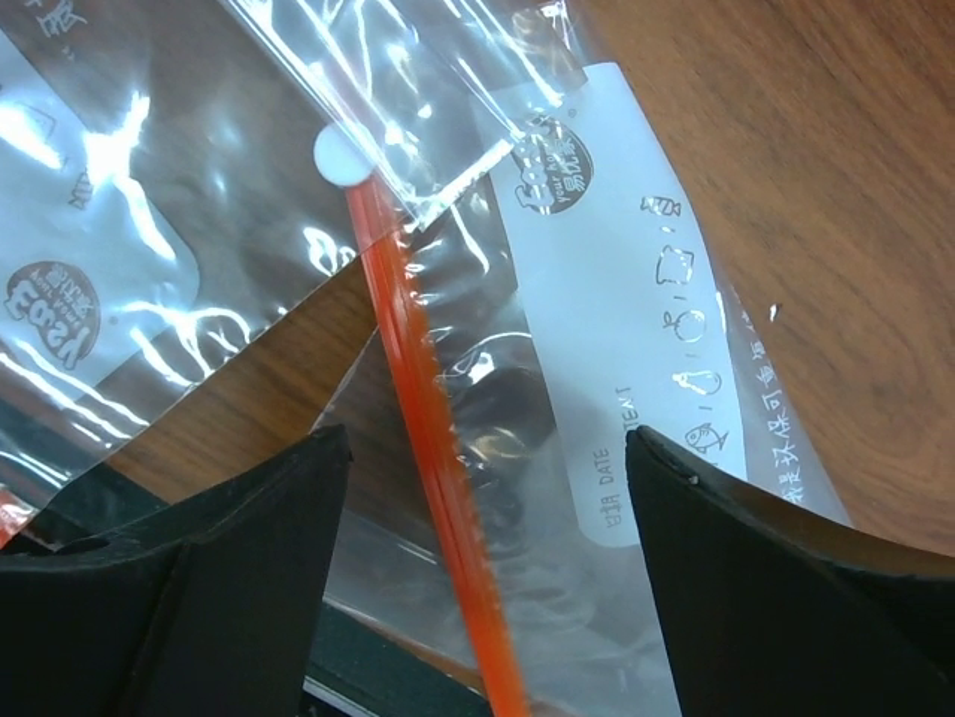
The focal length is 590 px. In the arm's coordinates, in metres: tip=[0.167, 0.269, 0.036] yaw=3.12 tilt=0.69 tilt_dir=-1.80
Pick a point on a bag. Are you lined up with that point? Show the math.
Bag: pixel (525, 362)
Spot straight below the gripper: (474, 419)
Error right in the picture ≈ 0.014 m
Error up in the picture ≈ 0.016 m
Picture right, in the arm's axes = (cos(yaw), sin(yaw)) = (cos(3.12), sin(3.12)) = (-1.000, 0.022)
Picture up, in the arm's axes = (-sin(yaw), cos(yaw)) = (-0.022, -1.000)
Move = error right × picture right + error up × picture up = 0.014 × (-1.000, 0.022) + 0.016 × (-0.022, -1.000) = (-0.014, -0.016) m
Target = tip + move = (0.167, 0.269) + (-0.014, -0.016) = (0.153, 0.253) m
Distance to move = √((-0.014)² + (-0.016)²) = 0.021 m
Lined up (within 0.02 m)? 0.021 ≥ 0.02, so no
